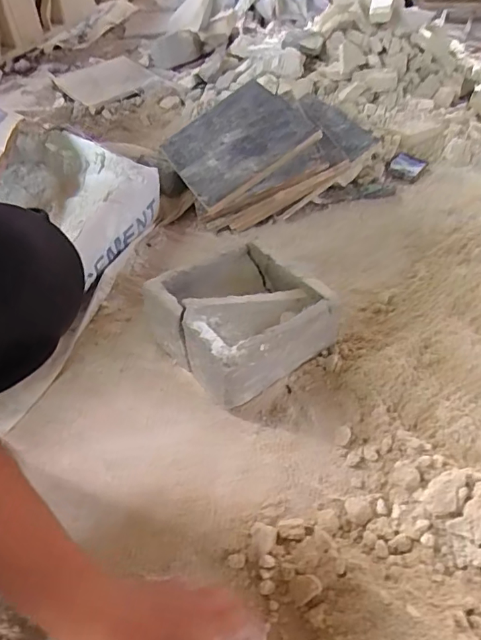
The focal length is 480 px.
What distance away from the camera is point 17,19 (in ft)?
4.823

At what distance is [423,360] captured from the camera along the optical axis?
0.636 m

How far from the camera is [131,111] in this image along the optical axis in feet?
3.944

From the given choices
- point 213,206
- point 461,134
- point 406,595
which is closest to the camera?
point 406,595

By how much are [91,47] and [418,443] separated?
5.348ft

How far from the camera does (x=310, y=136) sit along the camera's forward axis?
838 mm

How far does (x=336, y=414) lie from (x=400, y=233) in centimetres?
43.7

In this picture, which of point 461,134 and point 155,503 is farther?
point 461,134

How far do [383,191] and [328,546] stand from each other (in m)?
0.716

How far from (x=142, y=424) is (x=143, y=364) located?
0.315ft

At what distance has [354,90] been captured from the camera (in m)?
1.131

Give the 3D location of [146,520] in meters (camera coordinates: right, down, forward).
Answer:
(-0.104, 0.223, 0.531)

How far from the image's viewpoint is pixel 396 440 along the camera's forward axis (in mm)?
555

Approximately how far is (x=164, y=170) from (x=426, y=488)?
2.456 ft

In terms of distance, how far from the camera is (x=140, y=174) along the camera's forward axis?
848mm

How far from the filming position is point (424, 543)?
0.483 meters

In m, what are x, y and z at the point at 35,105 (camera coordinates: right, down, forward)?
(-0.556, -0.581, 1.293)

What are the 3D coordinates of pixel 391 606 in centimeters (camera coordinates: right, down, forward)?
(13.6, 25.8, 42.8)

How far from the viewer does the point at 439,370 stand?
61.8 centimetres

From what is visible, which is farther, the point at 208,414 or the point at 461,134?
the point at 461,134

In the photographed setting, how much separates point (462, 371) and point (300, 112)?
1.823 ft

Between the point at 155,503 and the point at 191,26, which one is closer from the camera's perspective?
the point at 155,503

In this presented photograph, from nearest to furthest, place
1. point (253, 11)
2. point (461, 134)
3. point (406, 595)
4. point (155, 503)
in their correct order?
point (406, 595)
point (155, 503)
point (461, 134)
point (253, 11)
